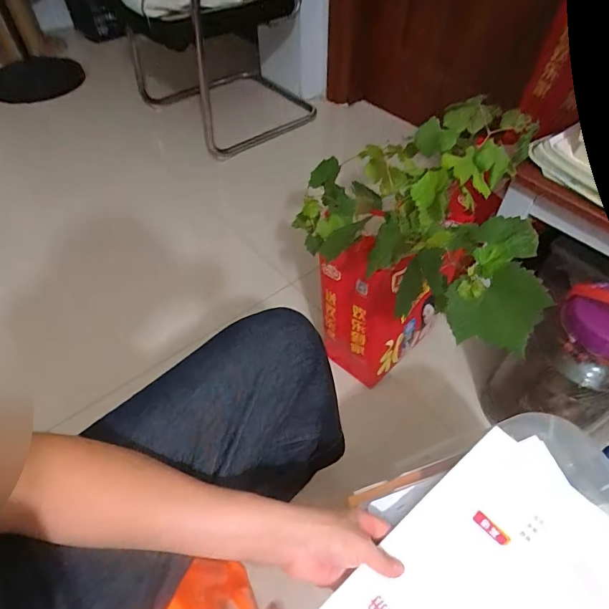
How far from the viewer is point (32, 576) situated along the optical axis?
326mm

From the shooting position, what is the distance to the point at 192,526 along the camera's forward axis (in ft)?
1.164

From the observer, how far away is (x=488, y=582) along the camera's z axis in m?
0.402

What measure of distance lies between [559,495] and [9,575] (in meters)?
0.500

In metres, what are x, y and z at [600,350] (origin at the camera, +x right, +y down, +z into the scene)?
(0.452, 0.071, 0.641)

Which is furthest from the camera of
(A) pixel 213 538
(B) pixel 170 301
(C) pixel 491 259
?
(B) pixel 170 301

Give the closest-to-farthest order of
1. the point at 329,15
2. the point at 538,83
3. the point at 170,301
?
the point at 538,83 → the point at 170,301 → the point at 329,15

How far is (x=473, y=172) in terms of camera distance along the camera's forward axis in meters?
0.661

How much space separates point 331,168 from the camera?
33.50 inches

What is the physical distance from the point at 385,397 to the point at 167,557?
1.971ft

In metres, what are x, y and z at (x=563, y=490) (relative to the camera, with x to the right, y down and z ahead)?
(0.268, 0.193, 0.436)

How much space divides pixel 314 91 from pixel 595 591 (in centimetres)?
186.3

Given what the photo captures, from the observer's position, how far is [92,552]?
35.3 centimetres

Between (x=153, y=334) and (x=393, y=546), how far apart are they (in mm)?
1187

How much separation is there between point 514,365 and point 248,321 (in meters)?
0.590

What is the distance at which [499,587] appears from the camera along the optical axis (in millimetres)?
400

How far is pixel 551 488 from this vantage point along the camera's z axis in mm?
439

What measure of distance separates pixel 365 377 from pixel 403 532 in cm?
51.1

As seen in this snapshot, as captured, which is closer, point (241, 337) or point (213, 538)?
point (213, 538)

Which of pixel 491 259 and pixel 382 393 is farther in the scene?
pixel 382 393

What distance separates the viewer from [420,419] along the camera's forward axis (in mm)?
856

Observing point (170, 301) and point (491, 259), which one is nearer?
point (491, 259)

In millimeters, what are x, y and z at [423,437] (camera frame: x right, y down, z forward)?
(238, 267, 845)
